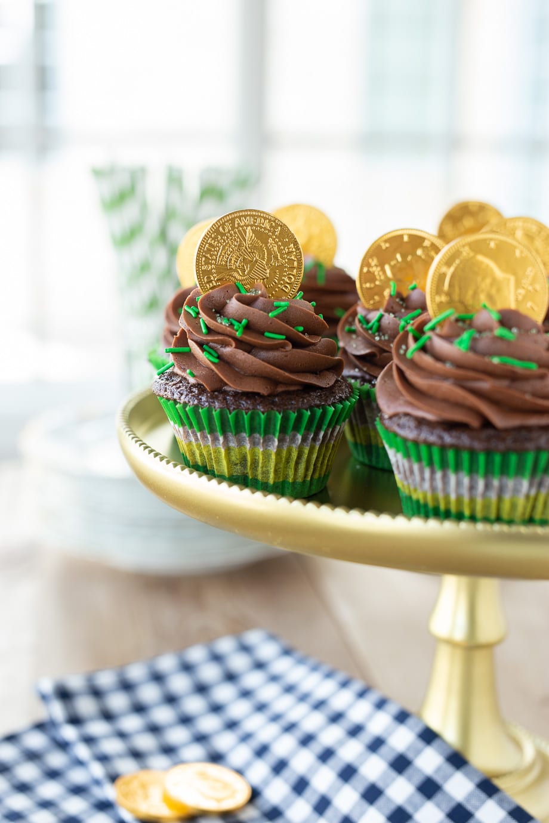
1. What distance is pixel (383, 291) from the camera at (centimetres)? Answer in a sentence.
Pixel (383, 291) has a depth from the camera of 52 centimetres.
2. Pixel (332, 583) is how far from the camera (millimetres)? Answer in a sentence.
In camera coordinates, pixel (332, 583) has a depth of 752 millimetres.
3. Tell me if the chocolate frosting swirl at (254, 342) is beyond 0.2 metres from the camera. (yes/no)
Yes.
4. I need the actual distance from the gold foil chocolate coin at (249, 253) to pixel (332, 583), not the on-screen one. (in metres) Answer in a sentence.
The estimated distance from pixel (332, 583) to the gold foil chocolate coin at (249, 253) is 0.31 metres.
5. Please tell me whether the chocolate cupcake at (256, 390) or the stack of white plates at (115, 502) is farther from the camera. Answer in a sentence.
Comparing how far the chocolate cupcake at (256, 390) and the stack of white plates at (115, 502) are from the camera, the farther is the stack of white plates.
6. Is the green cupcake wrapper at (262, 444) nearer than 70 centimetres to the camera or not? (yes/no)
Yes.
